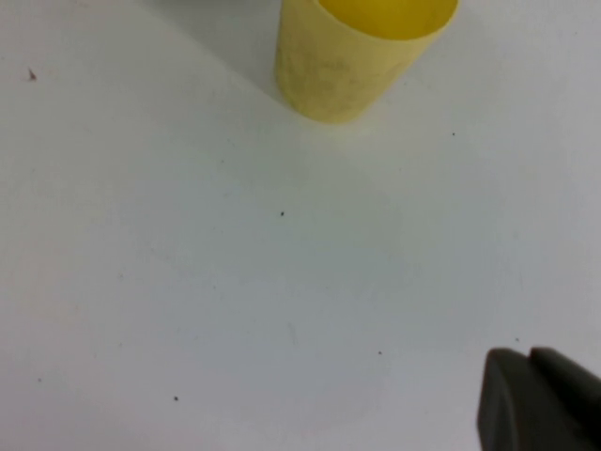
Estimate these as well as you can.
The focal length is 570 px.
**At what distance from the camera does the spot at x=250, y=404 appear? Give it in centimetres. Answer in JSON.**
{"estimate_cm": 25.5}

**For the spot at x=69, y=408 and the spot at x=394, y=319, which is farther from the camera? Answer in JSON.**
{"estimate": "spot at x=394, y=319"}

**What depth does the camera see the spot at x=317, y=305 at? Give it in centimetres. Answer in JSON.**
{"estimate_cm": 27.8}

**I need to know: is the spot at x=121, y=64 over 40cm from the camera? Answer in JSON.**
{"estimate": false}

